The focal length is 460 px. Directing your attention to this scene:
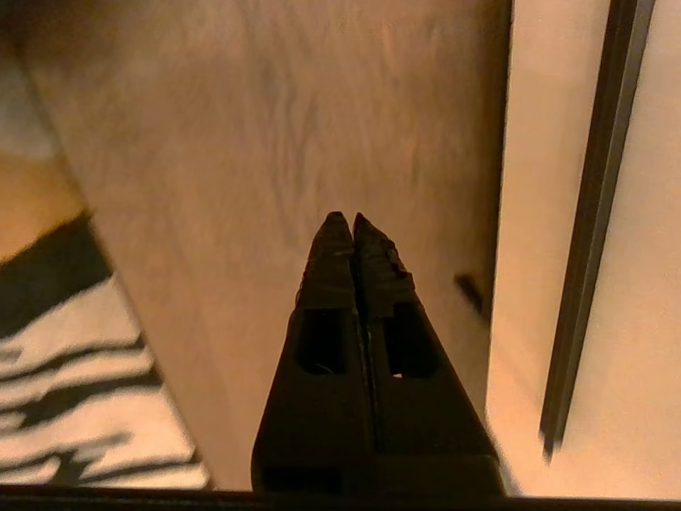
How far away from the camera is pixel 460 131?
54.4cm

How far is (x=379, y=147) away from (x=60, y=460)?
2.169 feet

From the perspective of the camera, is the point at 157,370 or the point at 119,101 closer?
the point at 119,101

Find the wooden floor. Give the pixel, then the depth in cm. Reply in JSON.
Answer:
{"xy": [291, 128], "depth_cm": 50.7}

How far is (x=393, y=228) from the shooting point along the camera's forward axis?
0.591 metres

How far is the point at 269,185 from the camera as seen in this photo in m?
0.535

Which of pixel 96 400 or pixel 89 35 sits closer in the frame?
pixel 89 35

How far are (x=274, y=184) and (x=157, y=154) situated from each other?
13.3 cm

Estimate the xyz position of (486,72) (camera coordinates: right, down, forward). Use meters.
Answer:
(0.158, -0.201, 0.515)

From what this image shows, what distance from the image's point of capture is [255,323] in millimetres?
625

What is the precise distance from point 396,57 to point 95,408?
0.616m

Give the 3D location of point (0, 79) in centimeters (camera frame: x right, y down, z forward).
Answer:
(-33.5, -17.3, 42.7)

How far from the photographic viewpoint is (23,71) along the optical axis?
430 mm

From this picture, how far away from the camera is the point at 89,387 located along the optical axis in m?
0.623

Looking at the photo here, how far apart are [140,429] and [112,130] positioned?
453 millimetres

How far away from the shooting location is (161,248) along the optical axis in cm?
54.8

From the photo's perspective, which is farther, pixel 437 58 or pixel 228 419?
pixel 228 419

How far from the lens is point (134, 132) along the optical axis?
479mm
